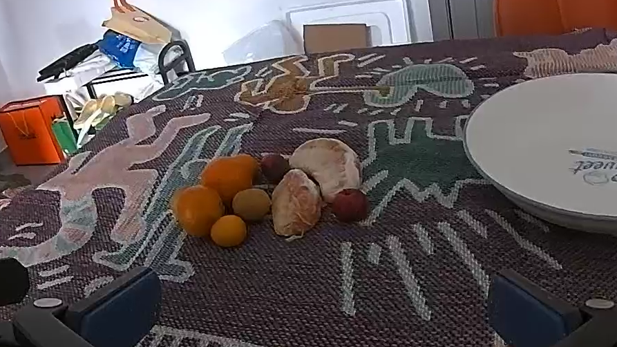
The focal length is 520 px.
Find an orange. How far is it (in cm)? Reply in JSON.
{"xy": [196, 208], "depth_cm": 36.6}
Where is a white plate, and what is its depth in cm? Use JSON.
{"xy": [591, 151], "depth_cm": 36.1}
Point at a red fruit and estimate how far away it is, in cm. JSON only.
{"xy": [349, 204], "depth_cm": 35.5}
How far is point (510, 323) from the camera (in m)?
0.11
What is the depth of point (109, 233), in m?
0.41
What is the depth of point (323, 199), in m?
0.39
